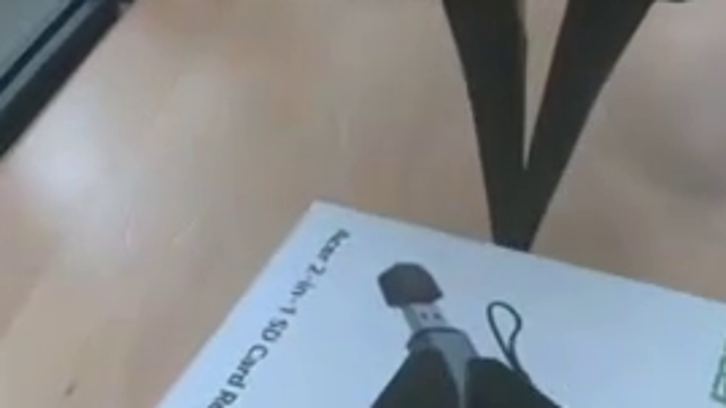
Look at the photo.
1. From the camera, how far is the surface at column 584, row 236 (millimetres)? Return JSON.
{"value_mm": 219}
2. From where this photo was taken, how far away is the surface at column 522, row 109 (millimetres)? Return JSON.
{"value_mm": 202}
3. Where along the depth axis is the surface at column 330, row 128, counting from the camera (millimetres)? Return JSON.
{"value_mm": 269}
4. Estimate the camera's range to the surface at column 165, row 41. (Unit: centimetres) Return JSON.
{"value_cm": 32.4}
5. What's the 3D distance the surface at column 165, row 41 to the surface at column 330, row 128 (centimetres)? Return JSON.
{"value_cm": 8.9}
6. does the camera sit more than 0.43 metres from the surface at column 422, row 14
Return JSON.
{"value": false}
